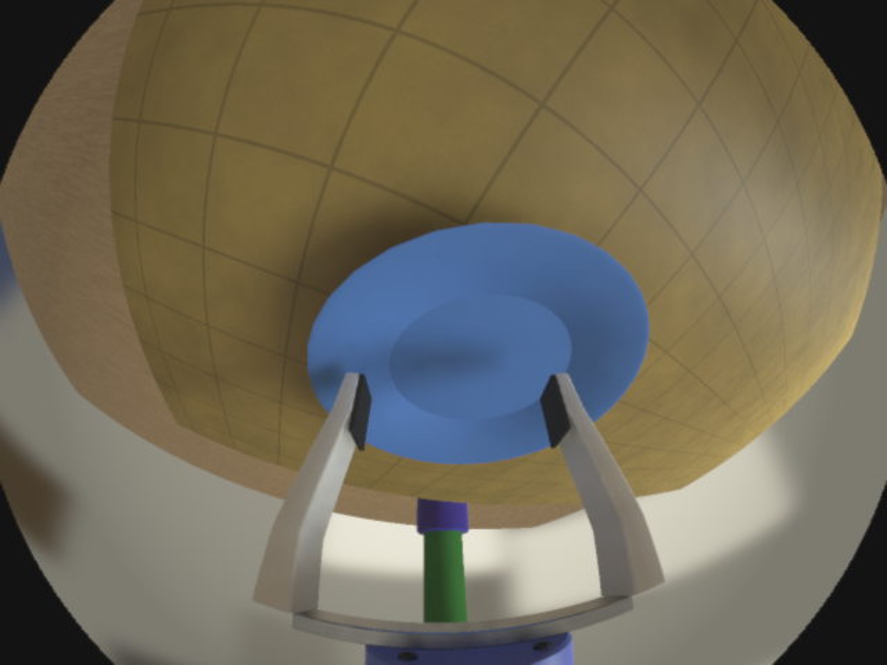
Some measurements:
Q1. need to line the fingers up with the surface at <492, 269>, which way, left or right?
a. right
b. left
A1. a.

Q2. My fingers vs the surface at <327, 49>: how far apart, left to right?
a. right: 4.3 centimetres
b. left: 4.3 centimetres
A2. b.

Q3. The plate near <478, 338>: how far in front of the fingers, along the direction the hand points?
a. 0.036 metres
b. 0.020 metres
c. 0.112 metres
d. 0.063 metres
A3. b.

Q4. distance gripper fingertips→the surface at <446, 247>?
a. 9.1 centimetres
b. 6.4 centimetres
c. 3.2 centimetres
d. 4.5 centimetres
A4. b.

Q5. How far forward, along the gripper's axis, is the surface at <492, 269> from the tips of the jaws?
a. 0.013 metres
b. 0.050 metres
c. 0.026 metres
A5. a.

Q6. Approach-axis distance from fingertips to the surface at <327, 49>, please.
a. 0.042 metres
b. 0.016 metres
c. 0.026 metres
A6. c.

